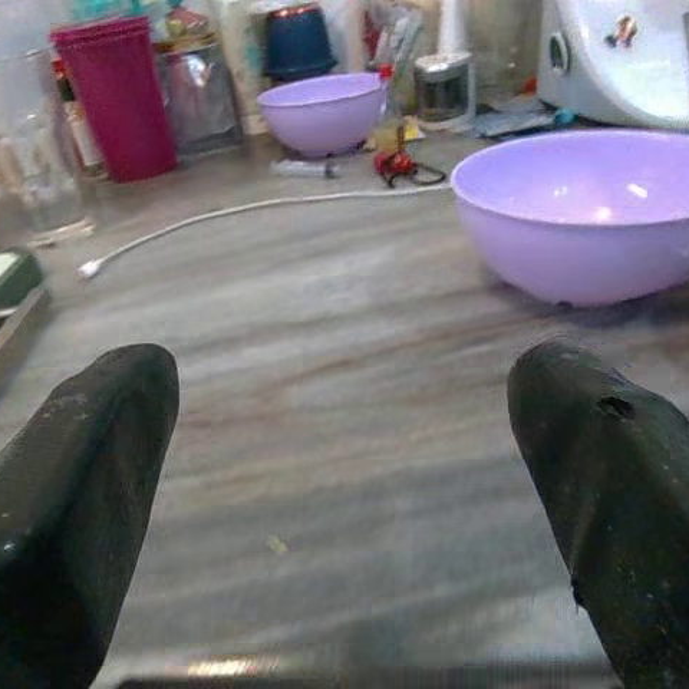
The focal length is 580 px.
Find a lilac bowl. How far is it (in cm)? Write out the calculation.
Location: (320, 115)
Opposite edges: (268, 126), (384, 103)
Size in pixels = √((384 - 268)² + (126 - 103)²) = 118 px
Real size ≈ 11.6 cm
Distance = focal length × real size / size in pixels = 580 × 11.6 / 118 = 57.0 cm
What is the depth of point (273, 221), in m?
0.458
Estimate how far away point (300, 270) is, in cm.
37.7
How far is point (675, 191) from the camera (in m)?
0.302
